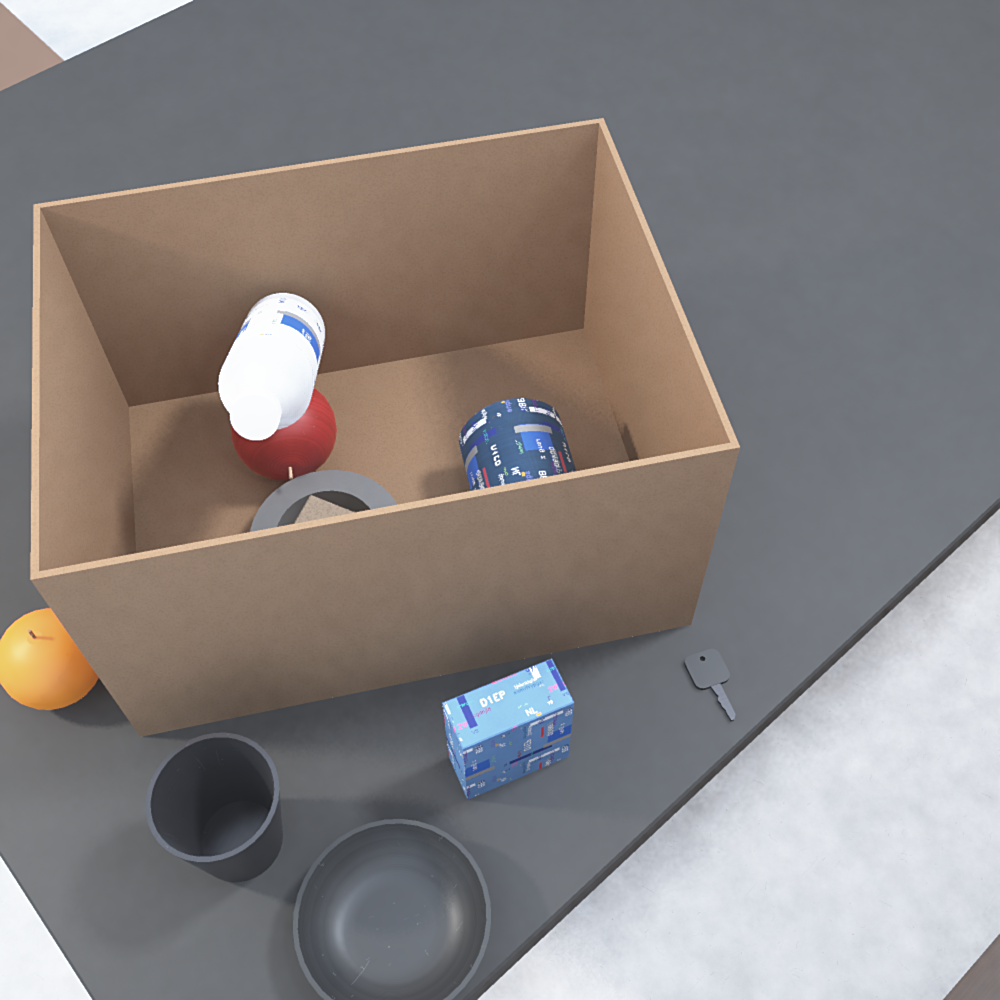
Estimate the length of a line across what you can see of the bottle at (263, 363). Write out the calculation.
Real span ≈ 5.8 cm
Opposite edges: (229, 352), (314, 381)
Apparent span = √((314 - 229)² + (381 - 352)²) = 90 px
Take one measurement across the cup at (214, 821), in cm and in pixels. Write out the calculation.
Real span ≈ 8.5 cm
Opposite edges: (214, 733), (214, 876)
Apparent span = 876 - 733 = 143 px
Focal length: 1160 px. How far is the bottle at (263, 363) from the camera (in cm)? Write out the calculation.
Depth = focal length × real span / apparent span = 1160 × 5.8 / 90 = 74.8 cm
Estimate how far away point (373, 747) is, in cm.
79.8
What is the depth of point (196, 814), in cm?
75.1
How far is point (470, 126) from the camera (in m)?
1.16
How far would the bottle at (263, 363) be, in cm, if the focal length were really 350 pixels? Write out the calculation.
Depth = focal length × real span / apparent span = 350 × 5.8 / 90 = 22.6 cm
